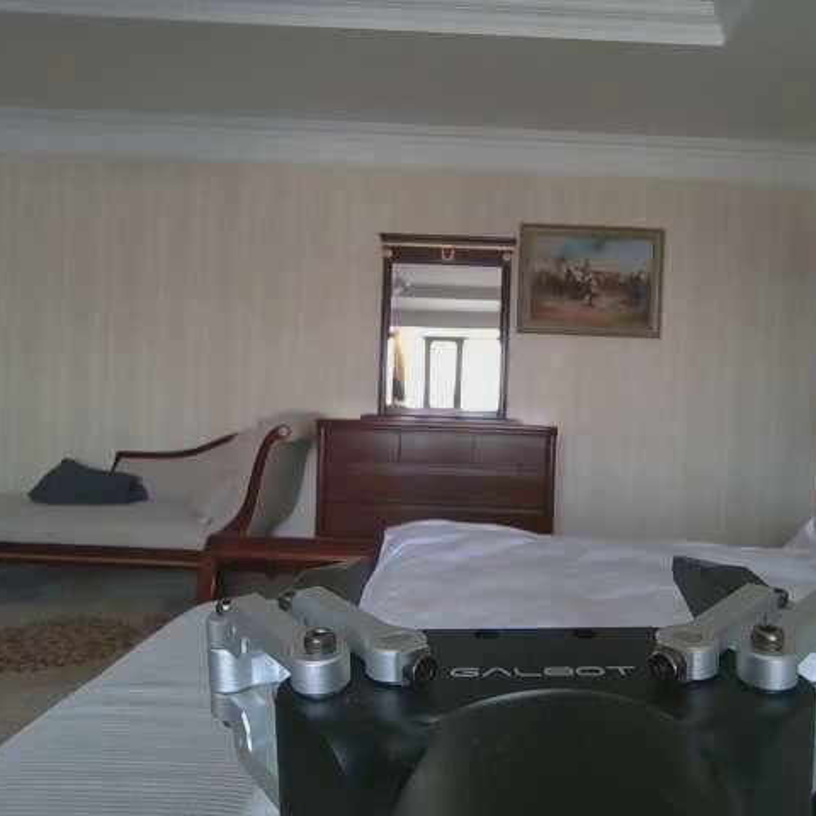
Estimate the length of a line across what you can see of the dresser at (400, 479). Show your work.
Actual size ≈ 113.7 cm
Opposite edges: (318, 479), (553, 479)
Apparent size = 553 - 318 = 235 px
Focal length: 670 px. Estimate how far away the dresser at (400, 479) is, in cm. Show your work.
Depth = focal length × actual size / apparent size = 670 × 113.7 / 235 = 324.2 cm
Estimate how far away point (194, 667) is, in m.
1.216
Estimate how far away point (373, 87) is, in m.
3.264
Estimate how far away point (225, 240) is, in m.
3.700
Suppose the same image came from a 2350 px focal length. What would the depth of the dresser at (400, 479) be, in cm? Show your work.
Depth = focal length × actual size / apparent size = 2350 × 113.7 / 235 = 1137.0 cm
